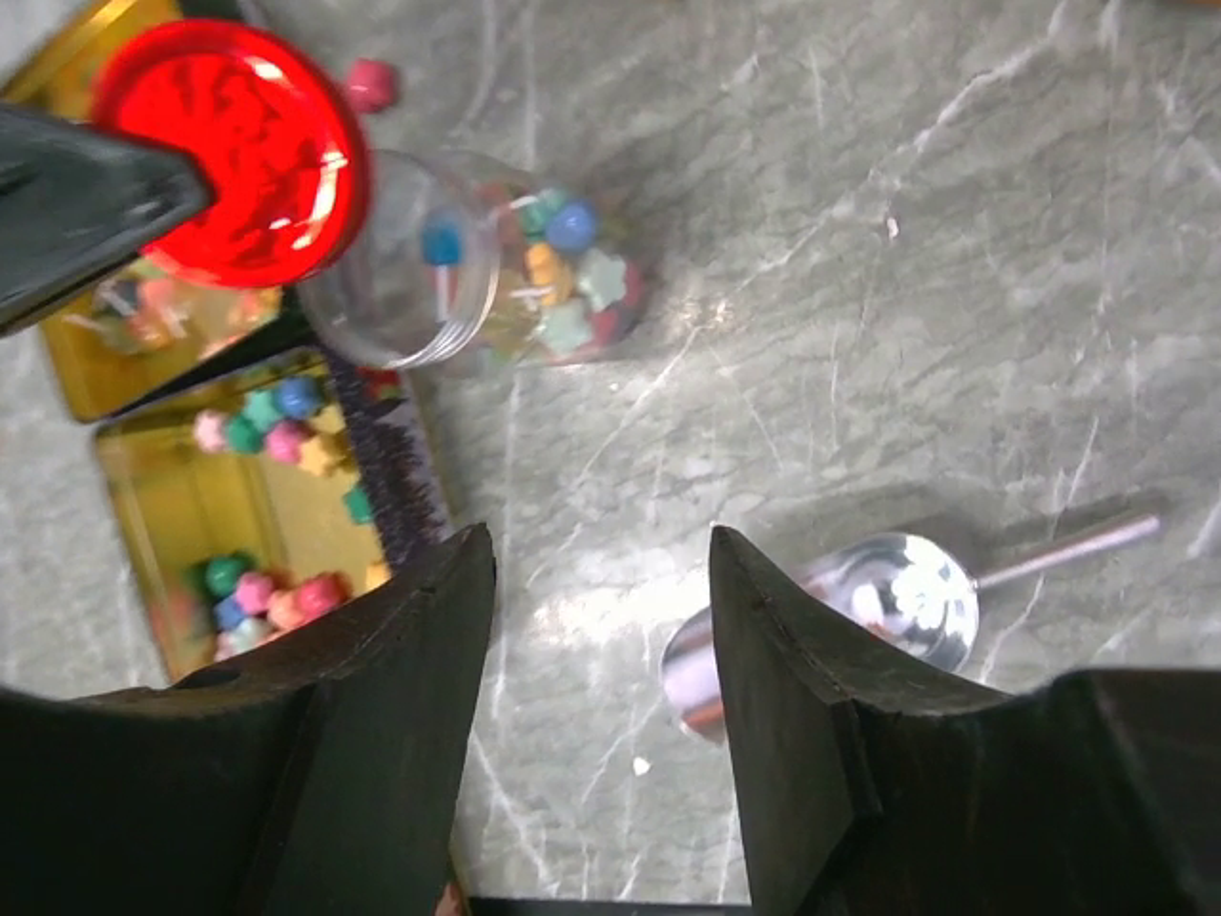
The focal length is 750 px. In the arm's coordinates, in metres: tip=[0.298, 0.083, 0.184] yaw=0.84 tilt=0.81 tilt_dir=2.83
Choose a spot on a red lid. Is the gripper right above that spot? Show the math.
Red lid: pixel (226, 94)
Spot straight below the gripper: (783, 438)
Gap right in the picture ≈ -0.100 m
Gap up in the picture ≈ 0.098 m
Picture right, in the arm's axes = (cos(yaw), sin(yaw)) = (cos(0.84), sin(0.84)) = (0.667, 0.745)
Picture up, in the arm's axes = (-sin(yaw), cos(yaw)) = (-0.745, 0.667)
Move = gap right × picture right + gap up × picture up = -0.100 × (0.667, 0.745) + 0.098 × (-0.745, 0.667) = (-0.140, -0.009) m
Target = tip + move = (0.298, 0.083) + (-0.140, -0.009) = (0.158, 0.074) m
Length of the move = √((-0.140)² + (-0.009)²) = 0.140 m
Lined up (within 0.02 m)? 0.140 ≥ 0.02, so no
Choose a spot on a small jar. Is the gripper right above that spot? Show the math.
Small jar: pixel (481, 258)
Spot straight below the gripper: (783, 438)
Gap right in the picture ≈ -0.063 m
Gap up in the picture ≈ 0.063 m
Picture right, in the arm's axes = (cos(yaw), sin(yaw)) = (cos(0.84), sin(0.84)) = (0.667, 0.745)
Picture up, in the arm's axes = (-sin(yaw), cos(yaw)) = (-0.745, 0.667)
Move = gap right × picture right + gap up × picture up = -0.063 × (0.667, 0.745) + 0.063 × (-0.745, 0.667) = (-0.089, -0.005) m
Target = tip + move = (0.298, 0.083) + (-0.089, -0.005) = (0.209, 0.078) m
Length of the move = √((-0.089)² + (-0.005)²) = 0.089 m
Lined up (within 0.02 m)? 0.089 ≥ 0.02, so no
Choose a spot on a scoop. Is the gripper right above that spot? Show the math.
Scoop: pixel (897, 582)
Spot straight below the gripper: (783, 438)
Gap right in the picture ≈ 0.047 m
Gap up in the picture ≈ -0.056 m
Picture right, in the arm's axes = (cos(yaw), sin(yaw)) = (cos(0.84), sin(0.84)) = (0.667, 0.745)
Picture up, in the arm's axes = (-sin(yaw), cos(yaw)) = (-0.745, 0.667)
Move = gap right × picture right + gap up × picture up = 0.047 × (0.667, 0.745) + (-0.056) × (-0.745, 0.667) = (0.073, -0.002) m
Target = tip + move = (0.298, 0.083) + (0.073, -0.002) = (0.371, 0.081) m
Length of the move = √(0.073² + (-0.002)²) = 0.073 m
Lined up (within 0.02 m)? 0.073 ≥ 0.02, so no
